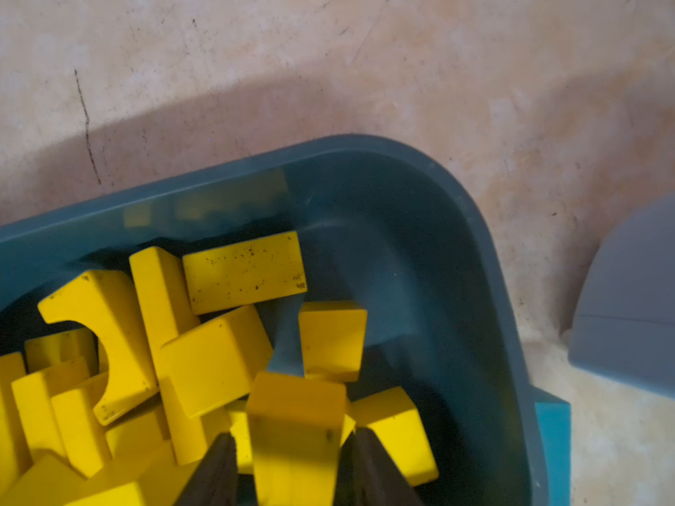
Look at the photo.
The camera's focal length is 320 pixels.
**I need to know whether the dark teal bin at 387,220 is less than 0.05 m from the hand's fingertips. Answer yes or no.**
no

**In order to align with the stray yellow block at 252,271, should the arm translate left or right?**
left

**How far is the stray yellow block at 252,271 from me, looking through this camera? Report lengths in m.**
0.162

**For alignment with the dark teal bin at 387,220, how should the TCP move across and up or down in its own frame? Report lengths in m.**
right 0.047 / up 0.040

